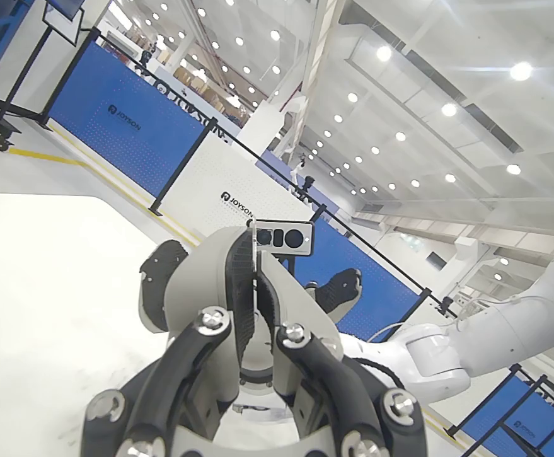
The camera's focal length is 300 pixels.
> So how far away from us is point (146, 335) in this picture?
Approx. 0.39 m
> is point (496, 230) behind point (362, 202) depth-wise
No
> Checking: how far is point (333, 186) from my camera right now?
Approx. 7.93 m
